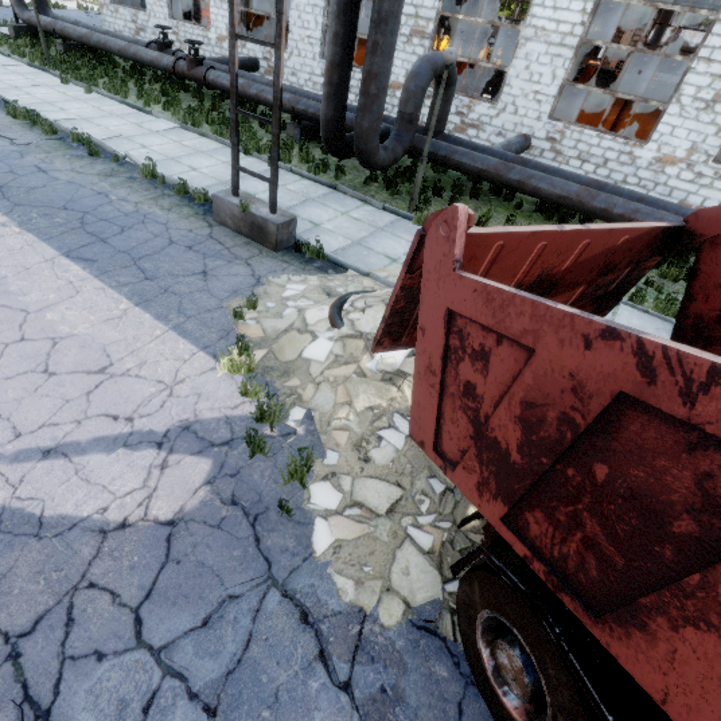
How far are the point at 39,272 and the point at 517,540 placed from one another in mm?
7546

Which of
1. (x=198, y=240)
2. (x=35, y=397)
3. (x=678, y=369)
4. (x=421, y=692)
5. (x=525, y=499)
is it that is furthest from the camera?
(x=198, y=240)

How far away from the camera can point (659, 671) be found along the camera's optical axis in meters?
1.91

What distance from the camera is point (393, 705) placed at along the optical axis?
134 inches

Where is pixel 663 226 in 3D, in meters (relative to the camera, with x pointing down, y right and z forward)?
(-1.27, 2.83, 4.13)

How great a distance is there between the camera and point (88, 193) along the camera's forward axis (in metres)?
8.69

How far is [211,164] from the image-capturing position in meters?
11.0

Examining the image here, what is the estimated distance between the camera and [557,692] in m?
2.77

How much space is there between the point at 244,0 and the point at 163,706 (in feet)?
76.5

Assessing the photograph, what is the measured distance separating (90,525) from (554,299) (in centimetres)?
504

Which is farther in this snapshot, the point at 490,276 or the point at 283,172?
the point at 283,172

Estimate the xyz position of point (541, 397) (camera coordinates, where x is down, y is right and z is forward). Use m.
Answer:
(0.18, 0.92, 2.26)

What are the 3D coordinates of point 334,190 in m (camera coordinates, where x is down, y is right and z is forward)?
(-4.47, -0.70, 10.98)

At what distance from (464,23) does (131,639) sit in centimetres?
2328

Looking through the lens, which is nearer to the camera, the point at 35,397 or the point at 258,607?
the point at 258,607

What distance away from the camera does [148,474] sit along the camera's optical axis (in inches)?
174

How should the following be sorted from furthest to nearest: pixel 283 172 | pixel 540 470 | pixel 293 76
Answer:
pixel 293 76, pixel 283 172, pixel 540 470

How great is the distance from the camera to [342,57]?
8587 mm

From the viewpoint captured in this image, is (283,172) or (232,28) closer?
(232,28)

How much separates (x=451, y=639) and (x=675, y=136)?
46.6 feet

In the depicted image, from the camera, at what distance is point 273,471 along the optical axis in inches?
183

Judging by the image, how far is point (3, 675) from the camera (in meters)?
3.11

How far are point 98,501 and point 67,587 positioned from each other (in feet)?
2.52
